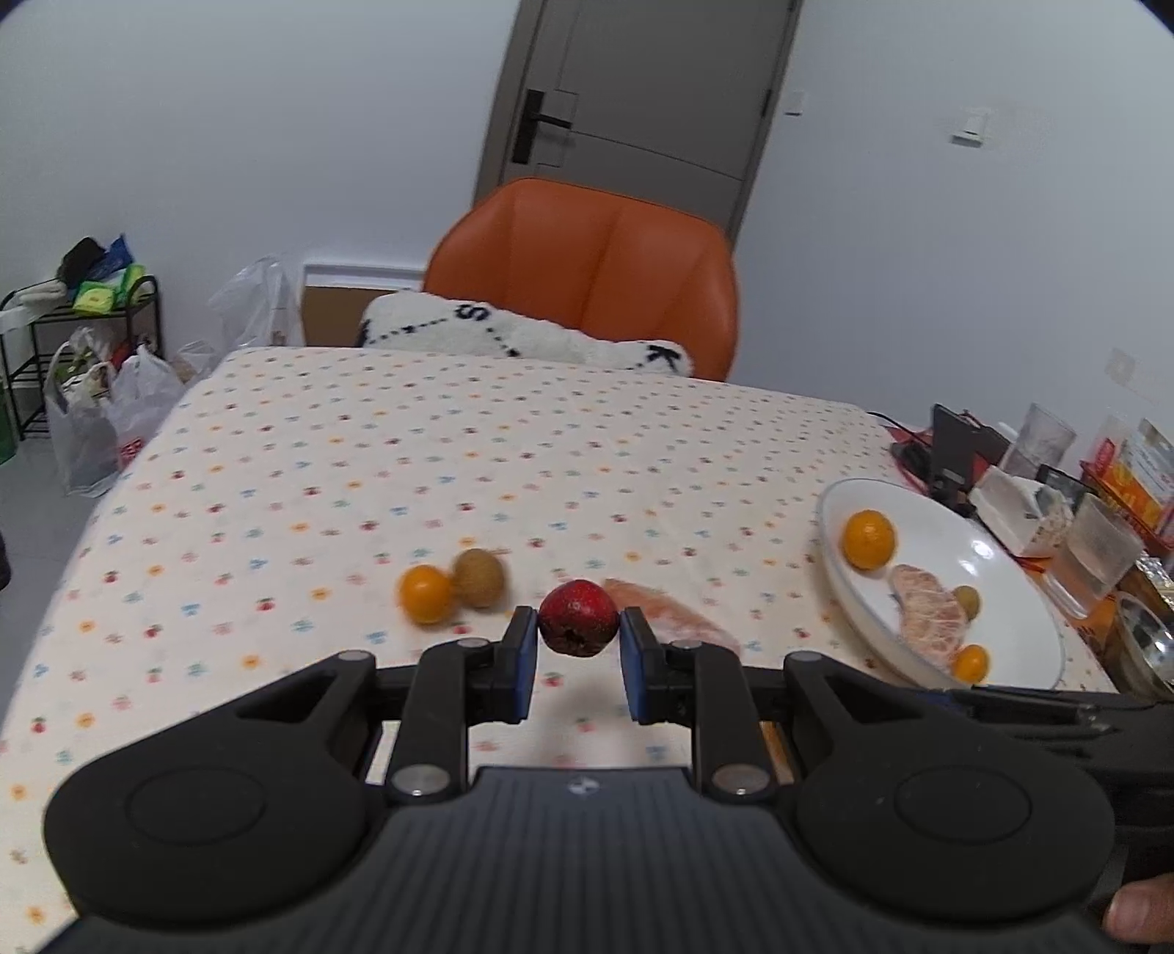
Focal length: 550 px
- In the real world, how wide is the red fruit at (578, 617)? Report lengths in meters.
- 0.023 m
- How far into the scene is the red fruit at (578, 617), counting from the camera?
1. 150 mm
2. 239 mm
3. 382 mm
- 1
